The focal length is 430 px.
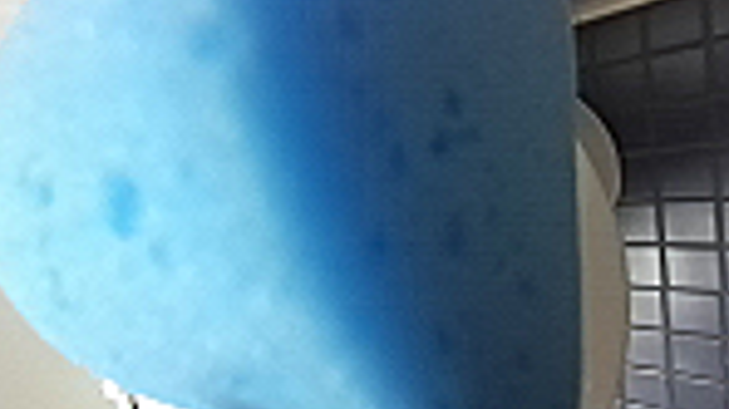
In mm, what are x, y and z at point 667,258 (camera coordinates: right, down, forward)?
(328, 59, 466)

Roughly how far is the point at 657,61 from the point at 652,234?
18.0 centimetres

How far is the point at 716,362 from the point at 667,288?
0.089 meters

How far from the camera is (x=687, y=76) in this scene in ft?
1.399

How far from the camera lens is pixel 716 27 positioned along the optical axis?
406 millimetres

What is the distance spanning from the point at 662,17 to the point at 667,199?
7.20 inches

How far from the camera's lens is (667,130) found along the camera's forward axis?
445 millimetres

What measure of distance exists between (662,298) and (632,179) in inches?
5.35

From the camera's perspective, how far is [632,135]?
0.466 m

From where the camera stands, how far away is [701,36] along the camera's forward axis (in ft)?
1.358

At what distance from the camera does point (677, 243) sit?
45.9 cm

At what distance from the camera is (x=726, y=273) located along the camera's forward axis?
43.7cm

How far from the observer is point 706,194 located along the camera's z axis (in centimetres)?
43.4

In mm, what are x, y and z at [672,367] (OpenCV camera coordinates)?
(349, 184, 485)

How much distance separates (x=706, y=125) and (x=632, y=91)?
0.075 metres

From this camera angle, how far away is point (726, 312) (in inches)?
17.51

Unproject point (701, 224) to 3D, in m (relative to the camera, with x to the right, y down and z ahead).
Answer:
(0.344, 0.020, 0.441)

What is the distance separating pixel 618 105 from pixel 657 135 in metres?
0.050
